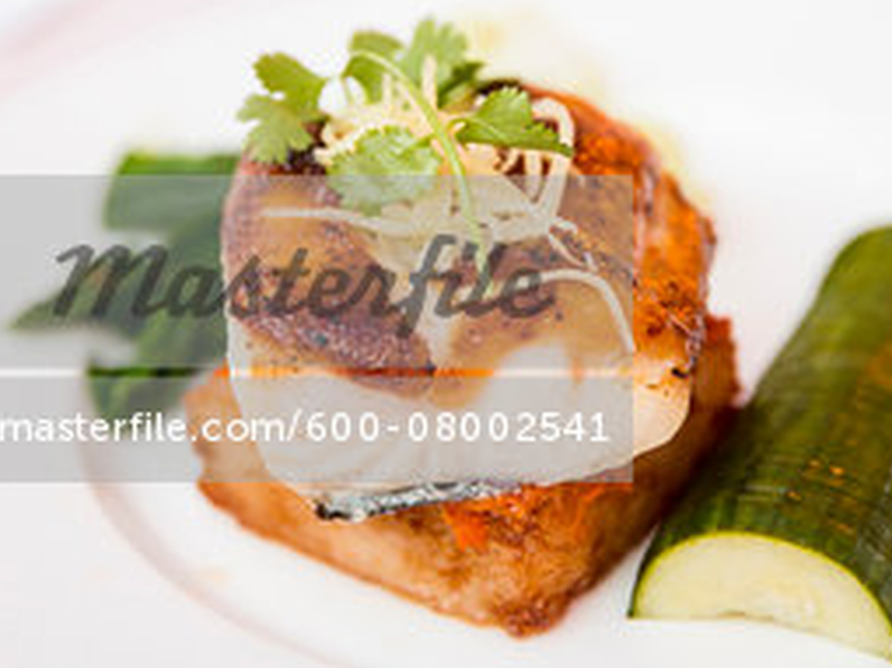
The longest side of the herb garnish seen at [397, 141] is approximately 55 mm.
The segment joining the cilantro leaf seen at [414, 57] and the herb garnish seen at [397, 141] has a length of 32 mm.
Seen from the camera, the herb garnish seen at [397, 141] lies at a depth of 454 mm.
